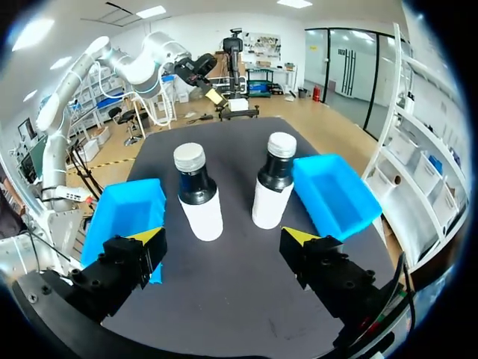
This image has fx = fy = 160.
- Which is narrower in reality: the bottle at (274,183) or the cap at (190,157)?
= cap
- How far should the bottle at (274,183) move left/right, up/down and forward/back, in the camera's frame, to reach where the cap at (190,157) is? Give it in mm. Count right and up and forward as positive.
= [-114, 33, -54]
